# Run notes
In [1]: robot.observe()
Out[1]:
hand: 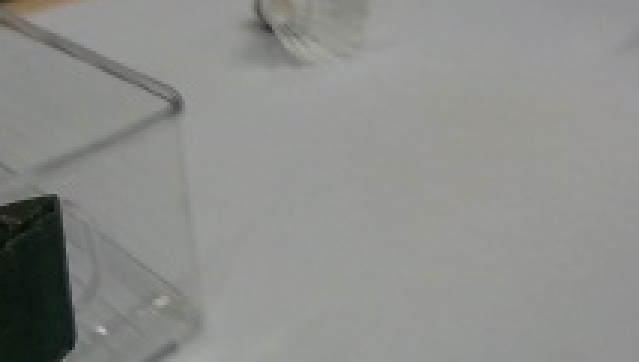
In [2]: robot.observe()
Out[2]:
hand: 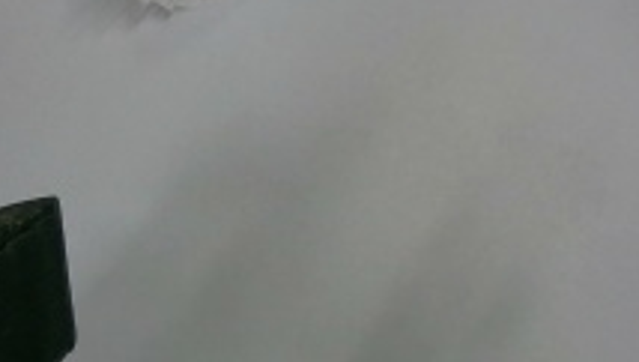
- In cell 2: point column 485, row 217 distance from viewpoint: 233 millimetres
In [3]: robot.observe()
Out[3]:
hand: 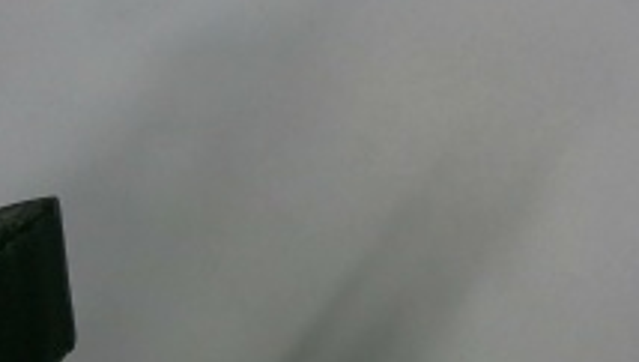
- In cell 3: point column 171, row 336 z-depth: 191 millimetres
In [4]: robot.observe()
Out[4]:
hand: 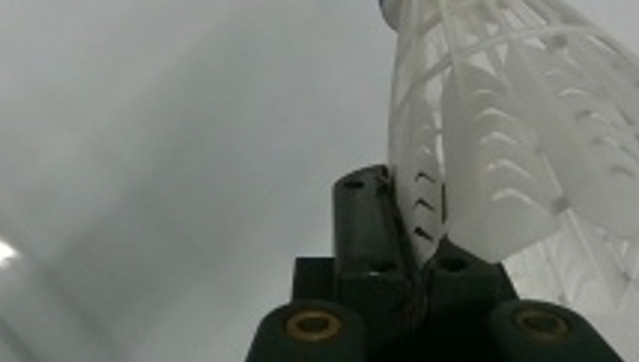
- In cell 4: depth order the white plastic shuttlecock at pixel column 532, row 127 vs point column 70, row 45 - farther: Point column 70, row 45
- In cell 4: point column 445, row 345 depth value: 82 millimetres
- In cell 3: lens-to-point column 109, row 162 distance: 205 millimetres
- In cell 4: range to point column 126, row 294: 239 millimetres
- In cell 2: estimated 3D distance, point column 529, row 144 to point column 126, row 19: 171 millimetres
